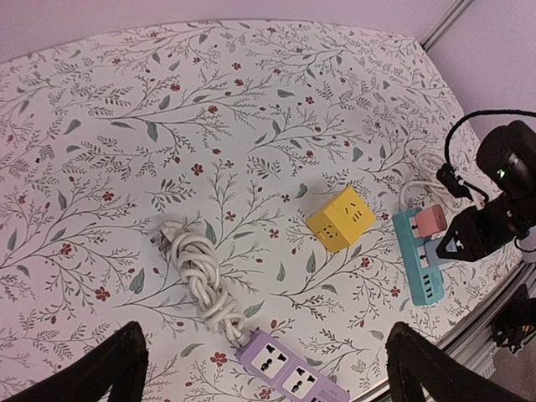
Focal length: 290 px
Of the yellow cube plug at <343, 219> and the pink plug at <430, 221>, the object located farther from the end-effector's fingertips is the pink plug.
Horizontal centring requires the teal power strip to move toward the left.
